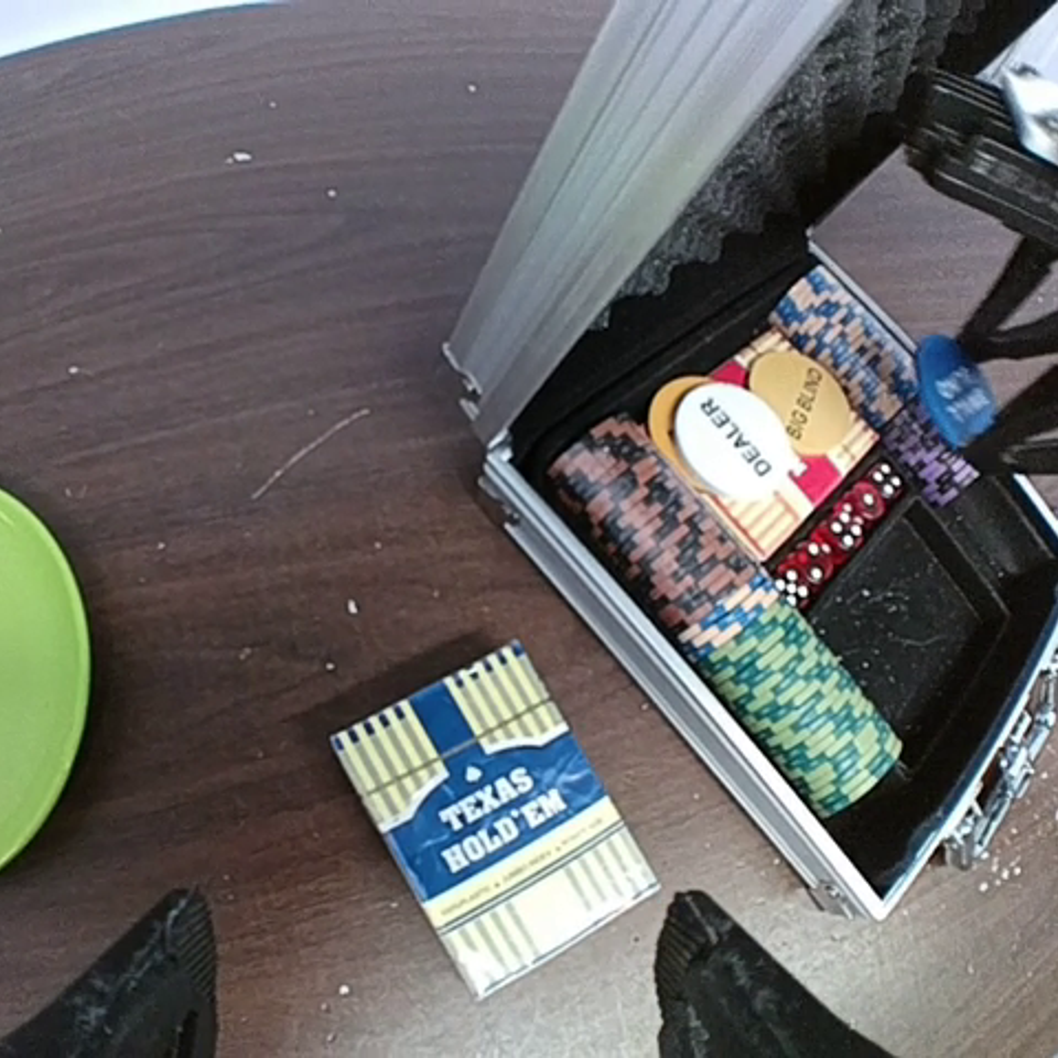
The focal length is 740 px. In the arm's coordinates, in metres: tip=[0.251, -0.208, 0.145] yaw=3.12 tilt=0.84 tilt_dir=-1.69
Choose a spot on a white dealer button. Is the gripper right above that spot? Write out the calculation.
White dealer button: pixel (730, 439)
Spot straight below the gripper: (389, 892)
Error right in the image: about 0.116 m
Error up in the image: about 0.148 m
Image right, in the arm's axes = (cos(yaw), sin(yaw)) = (cos(3.12), sin(3.12)) = (-1.000, 0.022)
Image up, in the arm's axes = (-sin(yaw), cos(yaw)) = (-0.022, -1.000)
Move = error right * image right + error up * image up = 0.116 * (-1.000, 0.022) + 0.148 * (-0.022, -1.000) = (-0.119, -0.145) m
Target = tip + move = (0.251, -0.208) + (-0.119, -0.145) = (0.132, -0.353) m
Distance to move = sqrt((-0.119)^2 + (-0.145)^2) = 0.188 m
Lined up (within 0.02 m)? 0.188 >= 0.02, so no
